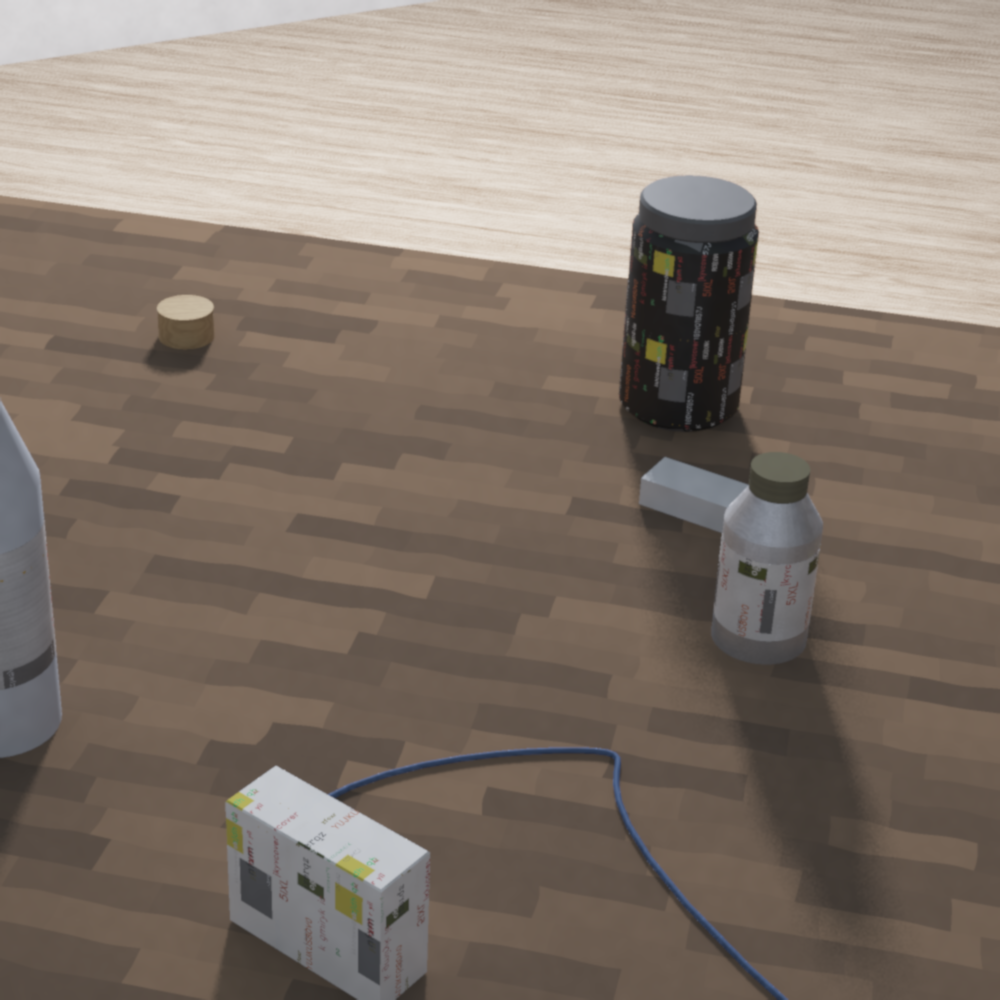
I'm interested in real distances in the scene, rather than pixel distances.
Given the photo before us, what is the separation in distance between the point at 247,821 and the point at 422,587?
0.287 meters

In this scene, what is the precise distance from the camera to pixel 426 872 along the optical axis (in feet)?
2.765

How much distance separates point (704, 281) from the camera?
1.219 metres

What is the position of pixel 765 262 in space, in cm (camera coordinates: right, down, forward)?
(44.0, -39.3, 339.4)

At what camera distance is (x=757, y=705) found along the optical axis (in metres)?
1.044

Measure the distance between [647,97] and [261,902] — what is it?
331.5cm

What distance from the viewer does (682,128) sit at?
389.1 cm

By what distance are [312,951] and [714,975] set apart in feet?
0.566

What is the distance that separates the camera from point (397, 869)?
2.719 feet

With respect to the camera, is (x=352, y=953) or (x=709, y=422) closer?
(x=352, y=953)

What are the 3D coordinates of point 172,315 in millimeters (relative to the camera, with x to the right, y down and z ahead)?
(-214, -121, 1341)

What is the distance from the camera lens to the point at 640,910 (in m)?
0.913

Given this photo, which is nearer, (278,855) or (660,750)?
(278,855)

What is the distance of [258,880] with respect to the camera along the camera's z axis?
87.0 centimetres

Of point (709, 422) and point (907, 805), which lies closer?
point (907, 805)

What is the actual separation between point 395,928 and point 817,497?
0.480 m

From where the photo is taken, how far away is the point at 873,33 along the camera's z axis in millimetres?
4404
